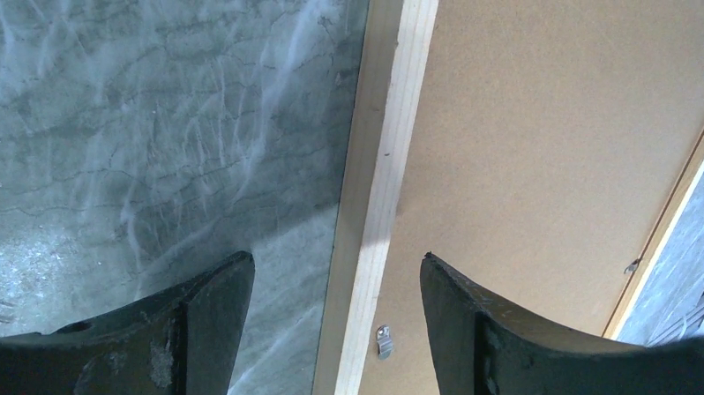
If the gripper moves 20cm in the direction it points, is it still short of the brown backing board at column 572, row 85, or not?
nope

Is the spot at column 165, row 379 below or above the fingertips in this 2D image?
below

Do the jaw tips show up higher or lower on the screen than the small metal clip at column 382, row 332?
higher

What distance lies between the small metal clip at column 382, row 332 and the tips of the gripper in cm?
about 7.5cm

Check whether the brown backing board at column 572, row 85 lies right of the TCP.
yep

